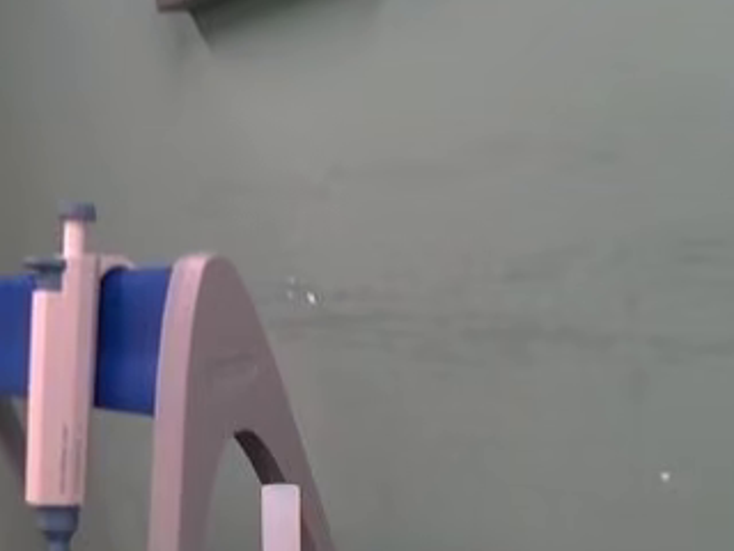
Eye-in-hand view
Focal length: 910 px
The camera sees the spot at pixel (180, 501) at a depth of 0.371m.
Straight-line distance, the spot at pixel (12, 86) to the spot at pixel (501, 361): 0.728m.
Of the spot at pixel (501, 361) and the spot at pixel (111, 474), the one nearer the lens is the spot at pixel (501, 361).
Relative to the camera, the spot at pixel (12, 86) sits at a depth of 1.107m.
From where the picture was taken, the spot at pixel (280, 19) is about 0.827m away.
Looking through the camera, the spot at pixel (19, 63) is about 1.087m away.
